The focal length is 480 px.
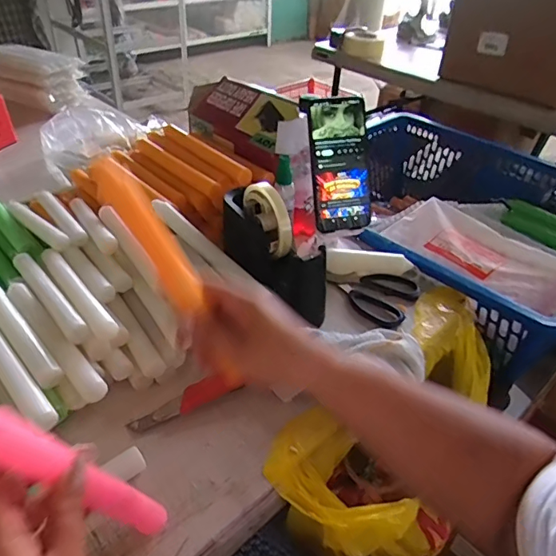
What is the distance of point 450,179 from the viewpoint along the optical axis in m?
1.046

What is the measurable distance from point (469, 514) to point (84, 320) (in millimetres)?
381

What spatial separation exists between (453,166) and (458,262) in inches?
14.96

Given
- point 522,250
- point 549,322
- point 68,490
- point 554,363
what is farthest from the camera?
point 554,363

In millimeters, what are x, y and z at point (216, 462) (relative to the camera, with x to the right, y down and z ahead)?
(-55, 165, 428)

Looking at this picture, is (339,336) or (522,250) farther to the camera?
(522,250)

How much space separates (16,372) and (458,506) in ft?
1.289

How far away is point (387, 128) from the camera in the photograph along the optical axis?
107.9cm

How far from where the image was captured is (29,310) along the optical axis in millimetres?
500

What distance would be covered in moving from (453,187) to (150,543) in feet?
3.049

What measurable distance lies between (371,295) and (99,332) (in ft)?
1.081

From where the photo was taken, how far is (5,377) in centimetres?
43.5

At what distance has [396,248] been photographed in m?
0.686

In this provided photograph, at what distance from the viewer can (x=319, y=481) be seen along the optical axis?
45.4 cm

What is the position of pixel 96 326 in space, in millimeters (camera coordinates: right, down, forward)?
(-178, 47, 470)

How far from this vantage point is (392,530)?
0.450m

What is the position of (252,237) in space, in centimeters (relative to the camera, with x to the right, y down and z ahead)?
(-3.2, -4.9, 58.3)

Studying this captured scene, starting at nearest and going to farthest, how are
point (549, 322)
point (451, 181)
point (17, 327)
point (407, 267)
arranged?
point (17, 327)
point (549, 322)
point (407, 267)
point (451, 181)

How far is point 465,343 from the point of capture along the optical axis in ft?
1.980

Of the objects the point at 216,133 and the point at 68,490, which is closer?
the point at 68,490

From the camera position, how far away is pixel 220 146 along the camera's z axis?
779 millimetres

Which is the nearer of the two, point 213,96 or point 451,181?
point 213,96

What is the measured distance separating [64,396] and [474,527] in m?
0.364
